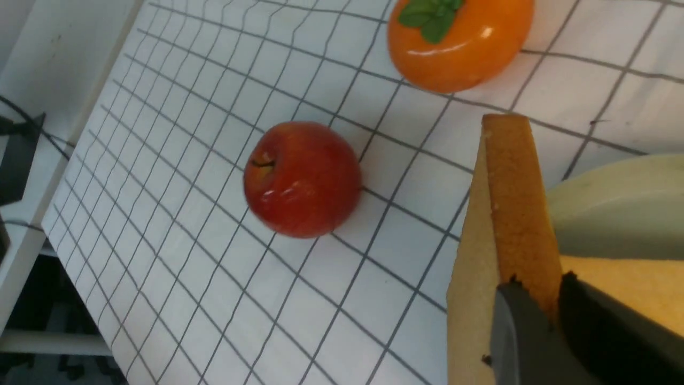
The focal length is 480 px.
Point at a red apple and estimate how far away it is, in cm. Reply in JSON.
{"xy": [302, 170], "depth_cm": 30.0}
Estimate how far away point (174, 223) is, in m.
0.51
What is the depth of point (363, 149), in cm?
36.6
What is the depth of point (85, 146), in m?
0.73
